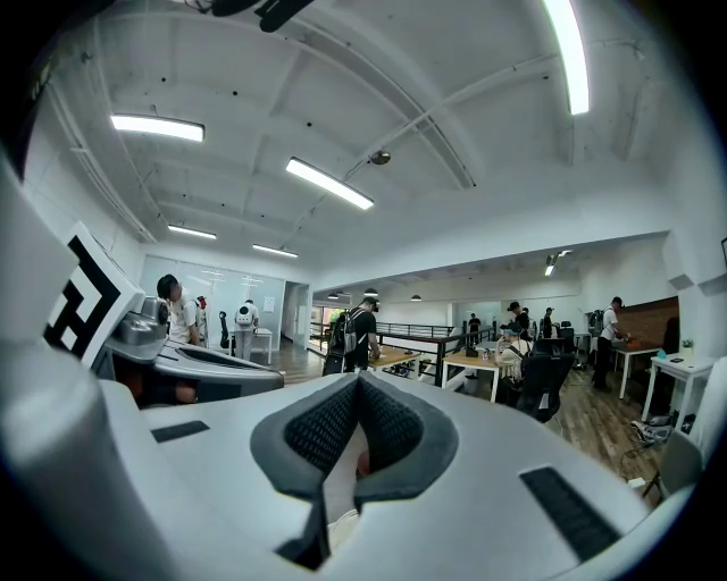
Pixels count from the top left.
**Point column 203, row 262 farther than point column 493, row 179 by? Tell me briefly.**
About 1.76 m further away.

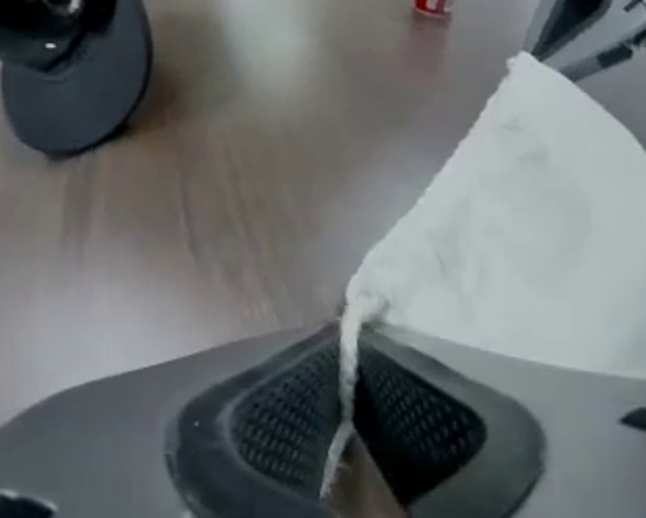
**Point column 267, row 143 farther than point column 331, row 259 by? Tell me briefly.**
About 0.03 m further away.

